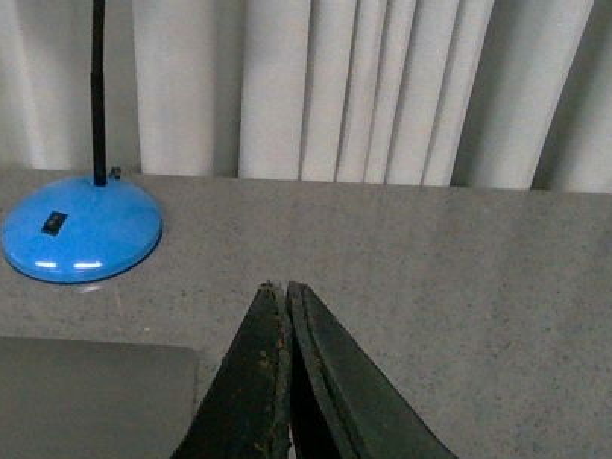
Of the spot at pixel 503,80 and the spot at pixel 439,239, the spot at pixel 439,239 is lower.
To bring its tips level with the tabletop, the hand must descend 25.7 centimeters.
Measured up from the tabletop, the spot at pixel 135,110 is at 6.2 centimeters.
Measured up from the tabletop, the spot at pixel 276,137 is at 5.2 centimeters.
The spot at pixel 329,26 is 16.6 centimeters above the tabletop.
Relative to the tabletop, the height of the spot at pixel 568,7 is 18.7 centimeters.
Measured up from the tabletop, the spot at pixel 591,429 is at 0.0 centimeters.
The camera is 32.8 centimeters above the tabletop.
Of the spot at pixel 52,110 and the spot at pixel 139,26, the spot at pixel 52,110 is lower.
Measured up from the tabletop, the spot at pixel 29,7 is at 17.0 centimeters.
